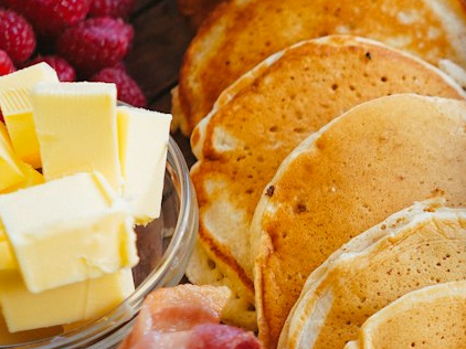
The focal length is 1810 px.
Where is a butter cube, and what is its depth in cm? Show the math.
Pixel: (67, 231)
Edges: (4, 231), (134, 231)
Apparent size = 134 − 4 = 130 px
Real size ≈ 3.0 cm
Depth = focal length × real size ÷ apparent size = 1810 × 3.0 ÷ 130 = 41.8 cm
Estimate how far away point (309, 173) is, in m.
0.468
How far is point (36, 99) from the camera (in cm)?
43.4
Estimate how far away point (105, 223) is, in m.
0.425
